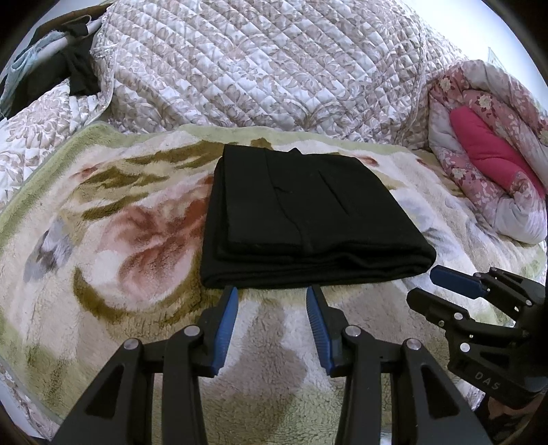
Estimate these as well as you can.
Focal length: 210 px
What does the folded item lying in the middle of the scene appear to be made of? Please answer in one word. Fabric
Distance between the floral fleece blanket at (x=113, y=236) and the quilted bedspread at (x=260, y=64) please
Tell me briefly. Around 42.4 centimeters, point to point.
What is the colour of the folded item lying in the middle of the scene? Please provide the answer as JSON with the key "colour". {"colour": "black"}
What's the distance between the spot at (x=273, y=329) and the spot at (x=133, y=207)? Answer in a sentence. They're about 20.3 centimeters apart.
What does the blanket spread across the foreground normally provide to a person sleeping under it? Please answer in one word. Warmth
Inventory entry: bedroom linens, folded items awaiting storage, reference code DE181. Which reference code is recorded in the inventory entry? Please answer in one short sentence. The recorded reference code is DE181.
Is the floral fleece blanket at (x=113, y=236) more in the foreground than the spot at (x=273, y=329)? No
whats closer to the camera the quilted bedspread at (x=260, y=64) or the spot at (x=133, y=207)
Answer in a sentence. The nearer one is the spot at (x=133, y=207).
